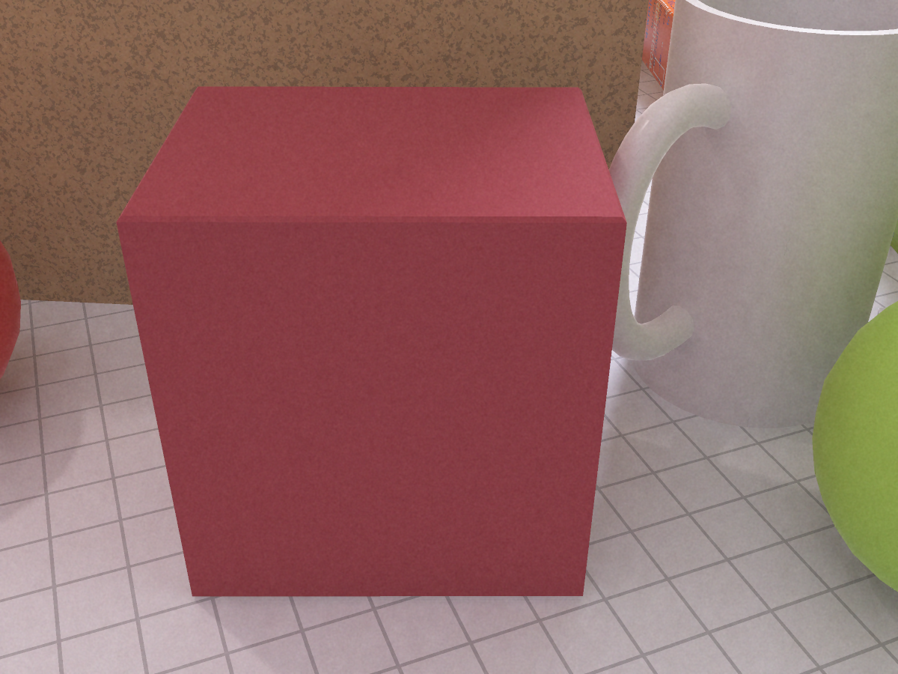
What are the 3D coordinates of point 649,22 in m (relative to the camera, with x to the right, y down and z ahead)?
(0.107, -0.167, 0.524)

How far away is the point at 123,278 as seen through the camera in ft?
1.060

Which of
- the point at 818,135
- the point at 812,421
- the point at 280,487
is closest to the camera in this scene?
the point at 280,487

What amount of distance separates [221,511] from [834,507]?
132 millimetres

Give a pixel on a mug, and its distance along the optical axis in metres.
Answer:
(760, 203), 0.241 metres

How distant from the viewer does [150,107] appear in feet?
0.949

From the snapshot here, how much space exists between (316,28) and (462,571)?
153 millimetres

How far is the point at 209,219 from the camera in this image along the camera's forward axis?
0.171 meters

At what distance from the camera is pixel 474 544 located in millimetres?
215

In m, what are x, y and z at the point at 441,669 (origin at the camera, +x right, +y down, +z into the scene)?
(-0.002, 0.070, 0.208)

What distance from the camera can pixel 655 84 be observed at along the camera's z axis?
0.510 metres

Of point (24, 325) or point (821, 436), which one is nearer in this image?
point (821, 436)

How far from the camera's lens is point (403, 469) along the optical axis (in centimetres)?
20.2

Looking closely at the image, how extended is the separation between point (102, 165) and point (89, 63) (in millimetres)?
32

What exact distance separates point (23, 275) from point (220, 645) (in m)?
0.169

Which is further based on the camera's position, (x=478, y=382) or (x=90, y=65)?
(x=90, y=65)

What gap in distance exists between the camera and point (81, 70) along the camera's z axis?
0.933 ft

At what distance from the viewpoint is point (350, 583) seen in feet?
0.725
